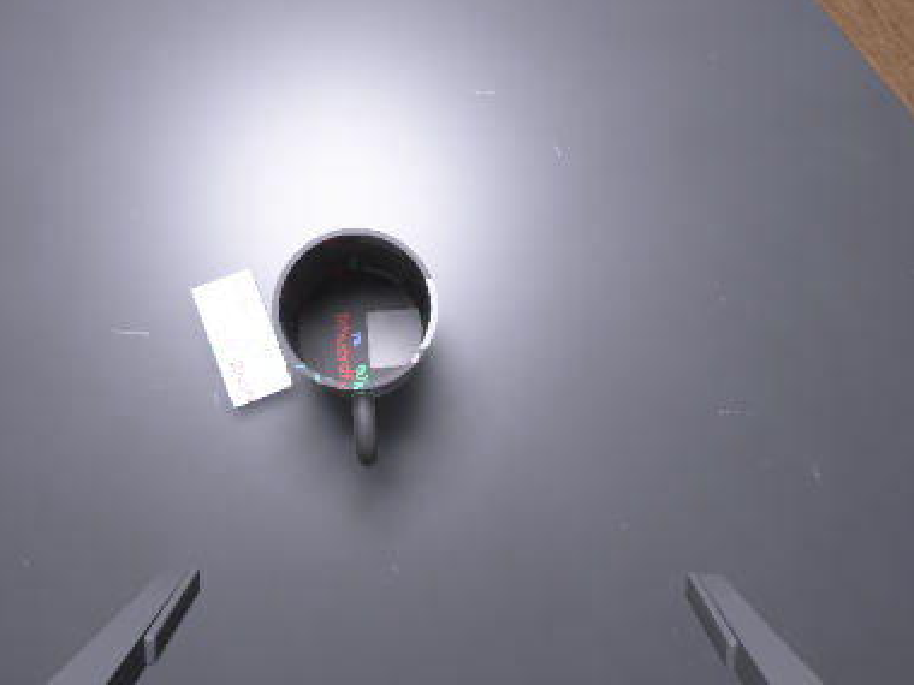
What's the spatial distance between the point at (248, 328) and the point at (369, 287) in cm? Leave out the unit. 6.8
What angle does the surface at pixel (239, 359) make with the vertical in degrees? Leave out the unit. 90
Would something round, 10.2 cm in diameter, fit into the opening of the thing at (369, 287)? No
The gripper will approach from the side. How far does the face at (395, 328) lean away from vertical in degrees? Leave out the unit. 90
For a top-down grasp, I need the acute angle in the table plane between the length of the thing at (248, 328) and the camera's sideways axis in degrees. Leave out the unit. 68
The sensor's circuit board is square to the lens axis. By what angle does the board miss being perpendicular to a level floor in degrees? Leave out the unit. 82
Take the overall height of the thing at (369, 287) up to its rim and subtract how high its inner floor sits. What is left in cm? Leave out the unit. 8.6
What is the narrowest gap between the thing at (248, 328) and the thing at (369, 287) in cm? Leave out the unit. 0.7
